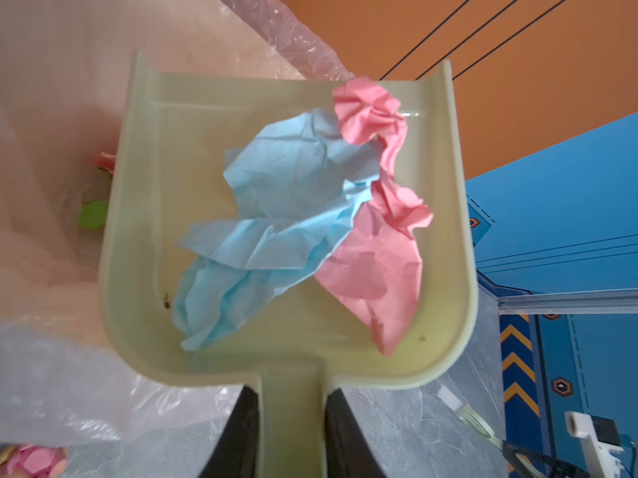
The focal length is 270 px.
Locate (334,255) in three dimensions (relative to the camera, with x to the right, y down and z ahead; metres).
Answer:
(0.005, 0.006, 0.105)

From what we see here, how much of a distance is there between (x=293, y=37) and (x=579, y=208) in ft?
2.19

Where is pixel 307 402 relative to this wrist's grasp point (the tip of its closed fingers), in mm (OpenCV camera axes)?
(7, -6, -18)

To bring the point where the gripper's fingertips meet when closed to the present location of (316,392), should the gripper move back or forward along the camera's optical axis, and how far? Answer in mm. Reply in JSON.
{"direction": "back", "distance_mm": 17}

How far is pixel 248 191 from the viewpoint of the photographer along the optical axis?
10.9 cm

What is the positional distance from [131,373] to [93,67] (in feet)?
0.72

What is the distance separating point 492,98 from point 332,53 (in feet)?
1.13

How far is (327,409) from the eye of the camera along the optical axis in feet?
0.25

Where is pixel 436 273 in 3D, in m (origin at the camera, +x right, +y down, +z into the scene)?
(0.043, 0.012, 0.107)

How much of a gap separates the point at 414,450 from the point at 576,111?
614 mm

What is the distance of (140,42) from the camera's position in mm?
187

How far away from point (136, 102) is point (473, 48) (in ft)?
1.43

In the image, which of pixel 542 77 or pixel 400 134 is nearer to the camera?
pixel 400 134

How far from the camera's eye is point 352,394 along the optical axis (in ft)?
1.65

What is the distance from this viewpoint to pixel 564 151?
48.9 cm

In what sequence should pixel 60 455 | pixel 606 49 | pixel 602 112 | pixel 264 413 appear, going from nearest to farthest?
pixel 264 413 < pixel 60 455 < pixel 606 49 < pixel 602 112

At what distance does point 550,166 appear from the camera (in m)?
0.52

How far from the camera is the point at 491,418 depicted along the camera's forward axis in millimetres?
767

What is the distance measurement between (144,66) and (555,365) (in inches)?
44.37

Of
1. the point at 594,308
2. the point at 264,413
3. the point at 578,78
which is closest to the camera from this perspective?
the point at 264,413

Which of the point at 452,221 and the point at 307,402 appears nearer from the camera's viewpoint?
the point at 307,402

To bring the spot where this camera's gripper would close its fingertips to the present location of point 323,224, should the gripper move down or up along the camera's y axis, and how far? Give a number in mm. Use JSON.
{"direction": "up", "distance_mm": 54}

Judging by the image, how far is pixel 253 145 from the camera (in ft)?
0.35

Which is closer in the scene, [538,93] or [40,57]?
[40,57]

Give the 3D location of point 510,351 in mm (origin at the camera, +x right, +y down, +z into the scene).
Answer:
(608, 336, 940)

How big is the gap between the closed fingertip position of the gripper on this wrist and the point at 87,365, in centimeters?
8.2

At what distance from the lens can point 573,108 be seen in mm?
425
